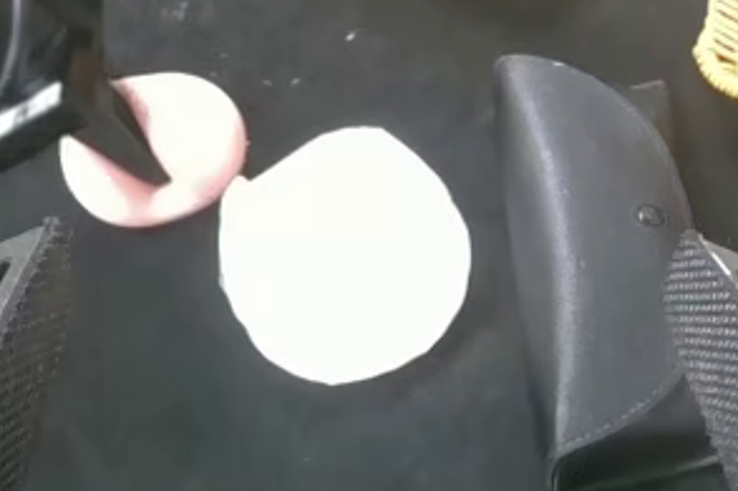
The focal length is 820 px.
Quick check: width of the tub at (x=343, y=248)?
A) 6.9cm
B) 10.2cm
B
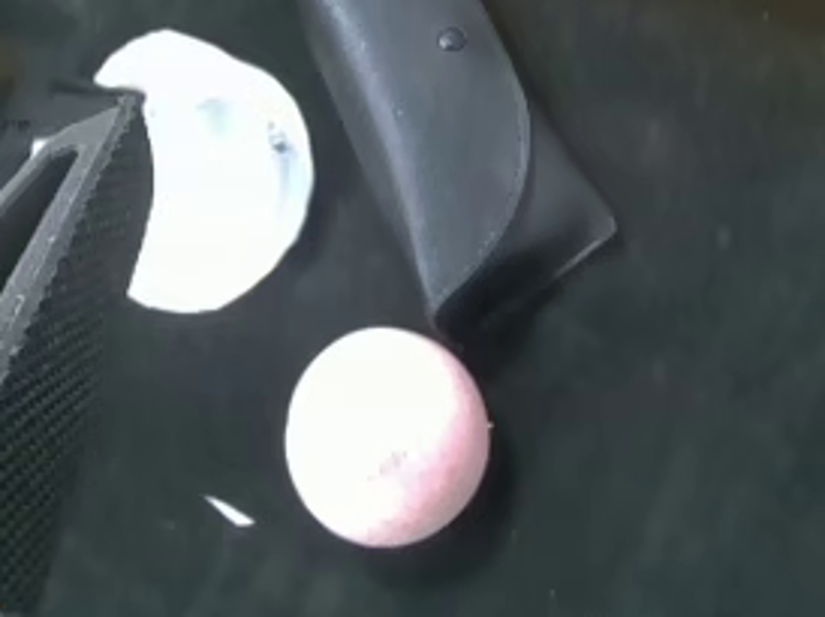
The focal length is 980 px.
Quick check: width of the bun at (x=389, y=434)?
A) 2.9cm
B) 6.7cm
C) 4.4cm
B
